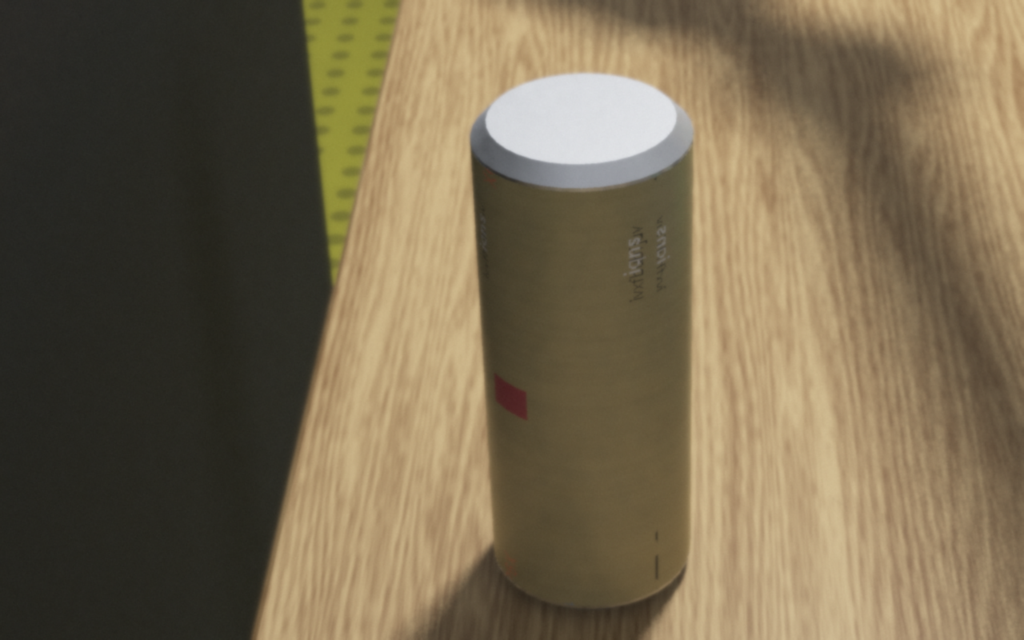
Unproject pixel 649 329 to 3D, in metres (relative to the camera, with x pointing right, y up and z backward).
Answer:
(0.033, -0.002, -0.497)

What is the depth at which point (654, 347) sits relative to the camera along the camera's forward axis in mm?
501

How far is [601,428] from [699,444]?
0.10 m

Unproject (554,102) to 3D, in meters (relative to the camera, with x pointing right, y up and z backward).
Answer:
(0.010, 0.052, -0.497)

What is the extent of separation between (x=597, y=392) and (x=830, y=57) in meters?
0.34

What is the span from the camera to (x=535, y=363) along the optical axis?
0.50 meters

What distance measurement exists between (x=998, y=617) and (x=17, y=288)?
0.38 m

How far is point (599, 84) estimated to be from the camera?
0.50 meters

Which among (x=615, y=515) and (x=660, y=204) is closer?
(x=660, y=204)

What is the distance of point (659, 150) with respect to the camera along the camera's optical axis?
0.48m

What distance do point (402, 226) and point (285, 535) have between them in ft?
0.55

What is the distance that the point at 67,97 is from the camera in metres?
0.81

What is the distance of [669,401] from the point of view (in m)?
0.51

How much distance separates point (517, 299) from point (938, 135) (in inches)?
12.00

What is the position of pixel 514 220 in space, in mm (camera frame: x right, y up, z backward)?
(0, 23, -481)

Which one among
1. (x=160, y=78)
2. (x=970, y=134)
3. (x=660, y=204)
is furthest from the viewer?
(x=160, y=78)

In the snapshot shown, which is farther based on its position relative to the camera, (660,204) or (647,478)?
(647,478)

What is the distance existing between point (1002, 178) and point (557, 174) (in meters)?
0.30

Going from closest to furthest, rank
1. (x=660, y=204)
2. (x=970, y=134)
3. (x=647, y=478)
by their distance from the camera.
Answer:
1. (x=660, y=204)
2. (x=647, y=478)
3. (x=970, y=134)

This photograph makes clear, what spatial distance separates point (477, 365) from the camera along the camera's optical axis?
64.1 centimetres

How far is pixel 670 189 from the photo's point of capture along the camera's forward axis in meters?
0.48

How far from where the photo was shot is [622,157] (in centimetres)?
47.3

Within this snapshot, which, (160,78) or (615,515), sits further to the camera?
(160,78)
